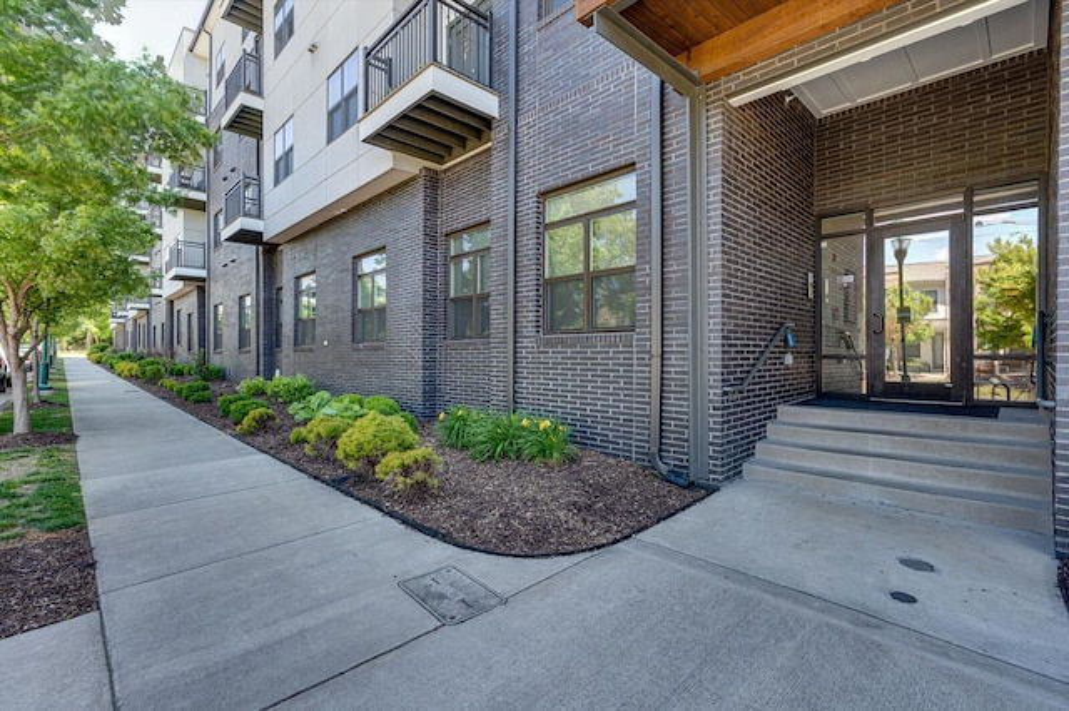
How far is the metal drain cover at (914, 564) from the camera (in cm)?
330.6
